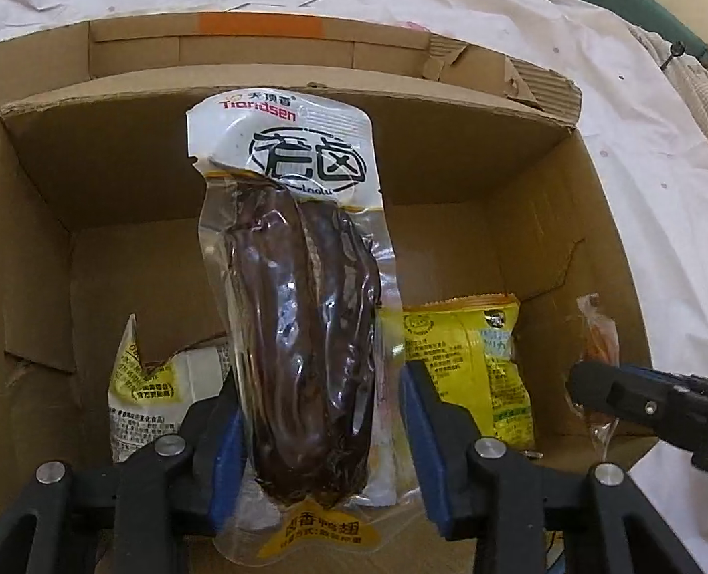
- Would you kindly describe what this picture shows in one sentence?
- A black gripper with blue pads holds a clear vacuum-sealed package of dark brown food over an open cardboard box with a few other packets in it.
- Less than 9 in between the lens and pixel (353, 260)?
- Yes.
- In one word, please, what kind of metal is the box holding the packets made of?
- Cardboard
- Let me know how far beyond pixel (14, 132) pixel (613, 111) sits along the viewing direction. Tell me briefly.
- Around 16.1 in deeper.
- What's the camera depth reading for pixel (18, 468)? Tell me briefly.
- Close to 3.6 in.
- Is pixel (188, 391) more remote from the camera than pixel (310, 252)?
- Yes.
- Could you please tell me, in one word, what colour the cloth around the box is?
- White
